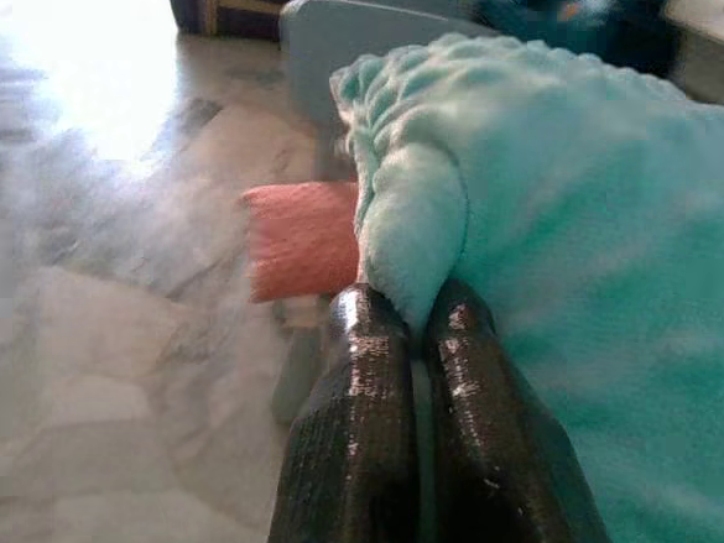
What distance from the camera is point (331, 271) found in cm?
78.9

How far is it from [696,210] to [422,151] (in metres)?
0.06

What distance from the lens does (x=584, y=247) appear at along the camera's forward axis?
102 mm

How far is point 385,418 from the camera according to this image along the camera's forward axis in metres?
0.06

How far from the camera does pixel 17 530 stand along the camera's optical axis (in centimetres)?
83.3

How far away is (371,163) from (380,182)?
28 mm

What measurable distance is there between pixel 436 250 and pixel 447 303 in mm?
10

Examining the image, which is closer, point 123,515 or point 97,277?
point 123,515

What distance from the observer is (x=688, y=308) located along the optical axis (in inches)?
3.80

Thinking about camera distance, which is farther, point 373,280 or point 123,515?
point 123,515

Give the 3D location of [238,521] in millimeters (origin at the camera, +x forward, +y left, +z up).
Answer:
(861, 213, -431)

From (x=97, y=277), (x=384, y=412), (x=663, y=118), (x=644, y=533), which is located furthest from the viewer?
(x=97, y=277)

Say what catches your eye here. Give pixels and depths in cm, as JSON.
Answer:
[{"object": "pillow", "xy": [567, 266], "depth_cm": 10.1}]

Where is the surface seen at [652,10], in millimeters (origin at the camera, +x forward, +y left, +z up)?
(1017, -592, 532)

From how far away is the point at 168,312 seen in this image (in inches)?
44.31

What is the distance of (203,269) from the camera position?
1.24 metres

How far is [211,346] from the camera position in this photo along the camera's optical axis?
3.546ft
